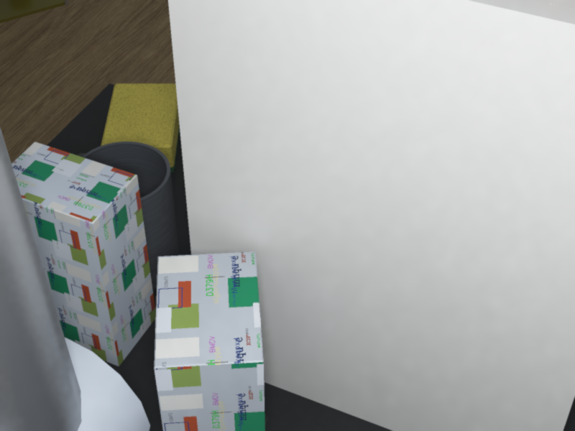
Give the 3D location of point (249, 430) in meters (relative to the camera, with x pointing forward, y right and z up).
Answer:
(0.677, -0.026, -0.151)

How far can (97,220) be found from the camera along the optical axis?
2.332 feet

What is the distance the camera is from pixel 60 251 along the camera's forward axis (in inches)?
29.39

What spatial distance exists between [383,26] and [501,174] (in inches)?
4.42

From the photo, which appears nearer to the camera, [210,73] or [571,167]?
[571,167]

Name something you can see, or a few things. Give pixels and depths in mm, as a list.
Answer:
- sponge (144, 117): 1016 mm

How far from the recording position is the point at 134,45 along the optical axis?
2495 mm

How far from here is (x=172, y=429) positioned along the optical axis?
0.669 metres

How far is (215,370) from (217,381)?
0.040 ft

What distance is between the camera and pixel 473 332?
66.1 cm

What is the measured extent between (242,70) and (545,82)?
0.615 ft

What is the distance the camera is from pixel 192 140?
26.02 inches

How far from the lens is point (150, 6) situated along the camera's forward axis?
8.659ft

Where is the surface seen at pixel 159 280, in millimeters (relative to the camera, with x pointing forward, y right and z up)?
(679, -90, -46)

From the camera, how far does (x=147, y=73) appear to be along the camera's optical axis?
2.402m

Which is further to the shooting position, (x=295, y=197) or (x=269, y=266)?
(x=269, y=266)

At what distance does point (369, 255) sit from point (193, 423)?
16.8cm
